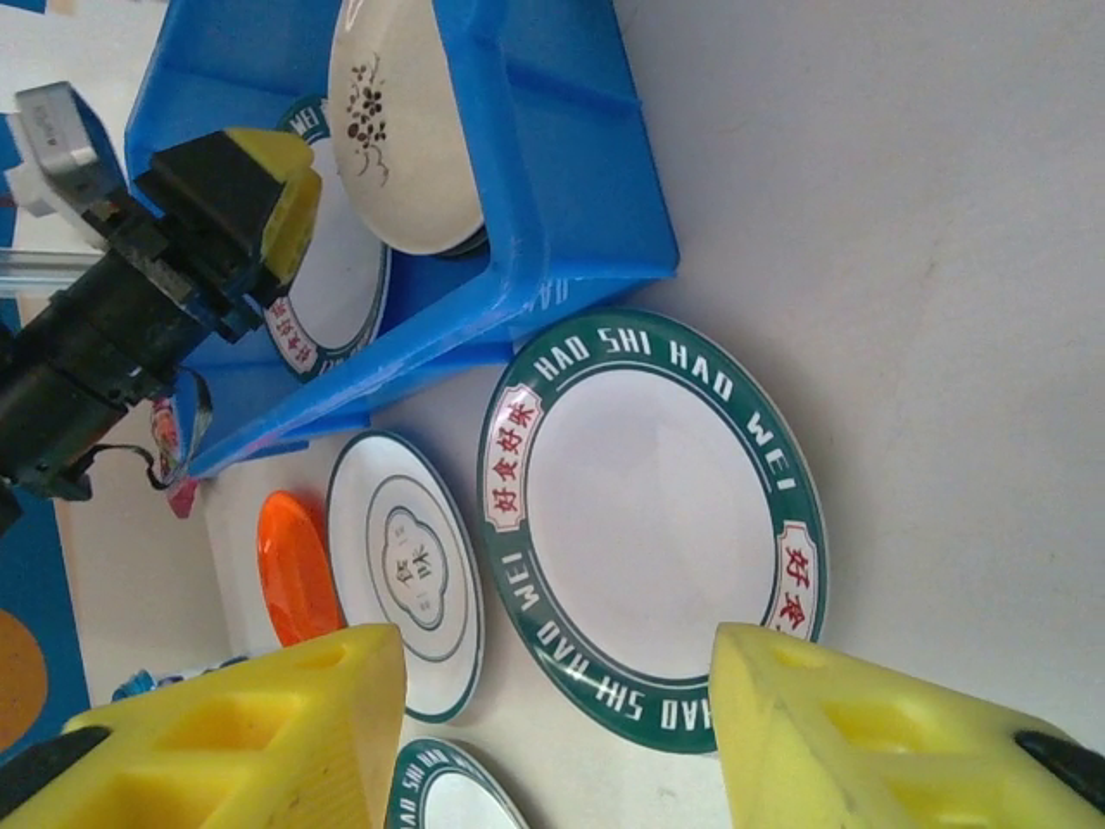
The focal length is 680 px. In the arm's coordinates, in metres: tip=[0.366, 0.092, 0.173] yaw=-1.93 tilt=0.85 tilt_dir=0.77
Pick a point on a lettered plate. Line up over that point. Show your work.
Lettered plate: at (650, 510)
Going straight down, the gripper lands at: (940, 476)
Offset right in the picture ≈ -0.109 m
Offset up in the picture ≈ -0.034 m
Picture right, in the arm's axes = (cos(yaw), sin(yaw)) = (cos(-1.93), sin(-1.93)) = (-0.352, -0.936)
Picture up, in the arm's axes = (-sin(yaw), cos(yaw)) = (0.936, -0.352)
Move = offset right × picture right + offset up × picture up = -0.109 × (-0.352, -0.936) + (-0.034) × (0.936, -0.352) = (0.007, 0.114) m
Target = tip + move = (0.366, 0.092) + (0.007, 0.114) = (0.373, 0.206) m
Length of the move = √(0.007² + 0.114²) = 0.114 m
Lined up to begin with (within 0.02 m)? 0.114 ≥ 0.02, so no
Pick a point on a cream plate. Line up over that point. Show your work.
Cream plate: at (401, 147)
Going straight down, the gripper lands at: (940, 476)
Offset right in the picture ≈ -0.255 m
Offset up in the picture ≈ 0.134 m
Picture right, in the arm's axes = (cos(yaw), sin(yaw)) = (cos(-1.93), sin(-1.93)) = (-0.352, -0.936)
Picture up, in the arm's axes = (-sin(yaw), cos(yaw)) = (0.936, -0.352)
Move = offset right × picture right + offset up × picture up = -0.255 × (-0.352, -0.936) + 0.134 × (0.936, -0.352) = (0.215, 0.192) m
Target = tip + move = (0.366, 0.092) + (0.215, 0.192) = (0.581, 0.284) m
Length of the move = √(0.215² + 0.192²) = 0.288 m
Lined up to begin with (within 0.02 m)? 0.288 ≥ 0.02, so no
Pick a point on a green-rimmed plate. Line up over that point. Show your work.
Green-rimmed plate: at (442, 790)
Going straight down, the gripper lands at: (940, 476)
Offset right in the picture ≈ -0.270 m
Offset up in the picture ≈ -0.253 m
Picture right, in the arm's axes = (cos(yaw), sin(yaw)) = (cos(-1.93), sin(-1.93)) = (-0.352, -0.936)
Picture up, in the arm's axes = (-sin(yaw), cos(yaw)) = (0.936, -0.352)
Move = offset right × picture right + offset up × picture up = -0.270 × (-0.352, -0.936) + (-0.253) × (0.936, -0.352) = (-0.142, 0.342) m
Target = tip + move = (0.366, 0.092) + (-0.142, 0.342) = (0.224, 0.434) m
Length of the move = √((-0.142)² + 0.342²) = 0.370 m
Lined up to begin with (within 0.02 m)? 0.370 ≥ 0.02, so no
